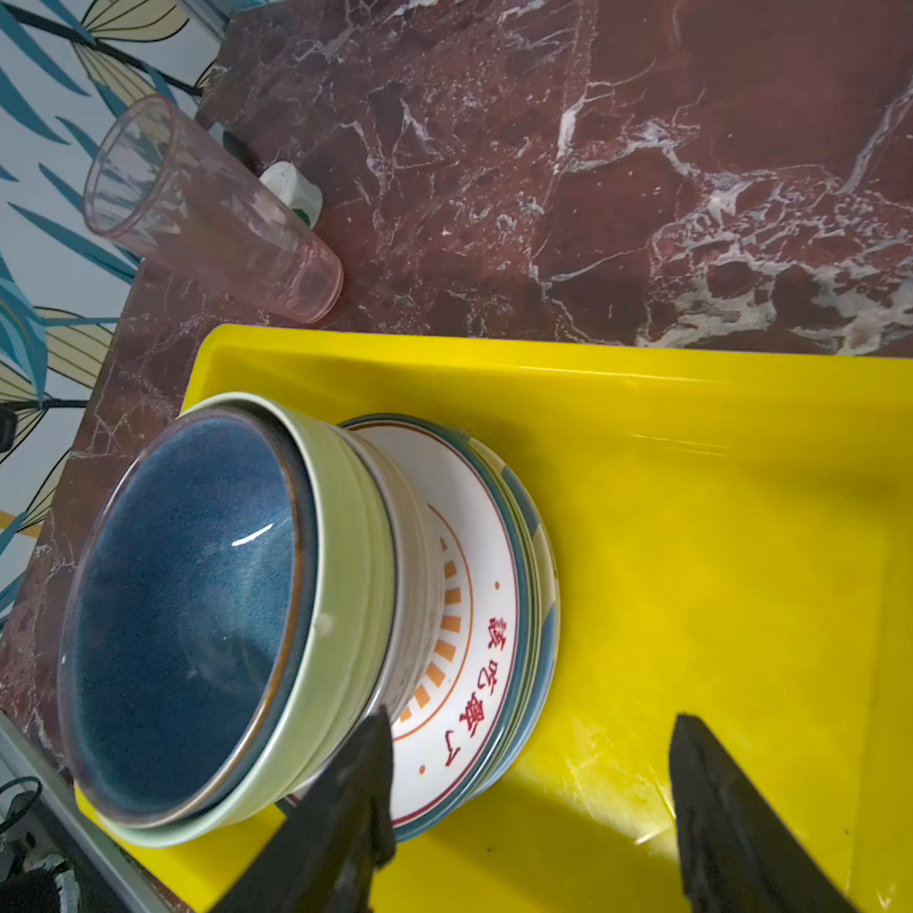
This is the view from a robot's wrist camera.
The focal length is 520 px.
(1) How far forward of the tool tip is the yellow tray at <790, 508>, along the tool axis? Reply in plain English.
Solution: Looking down the gripper's axis, the fingertips are behind the yellow tray at <790, 508> by 136 mm.
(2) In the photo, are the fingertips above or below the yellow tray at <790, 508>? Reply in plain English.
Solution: In the photo, the fingertips are below the yellow tray at <790, 508>.
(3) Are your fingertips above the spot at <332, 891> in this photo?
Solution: Yes.
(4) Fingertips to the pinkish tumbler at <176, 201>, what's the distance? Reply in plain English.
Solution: The separation between the fingertips and the pinkish tumbler at <176, 201> measures 327 mm.
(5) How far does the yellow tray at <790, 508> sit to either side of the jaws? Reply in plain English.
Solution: The lateral move that lines the hand up with the yellow tray at <790, 508> is 124 mm right.
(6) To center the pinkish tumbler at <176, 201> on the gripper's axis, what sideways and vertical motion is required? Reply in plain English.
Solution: The in-plane displacement from the gripper axis to the pinkish tumbler at <176, 201> amounts to 192 mm left and 73 mm up.
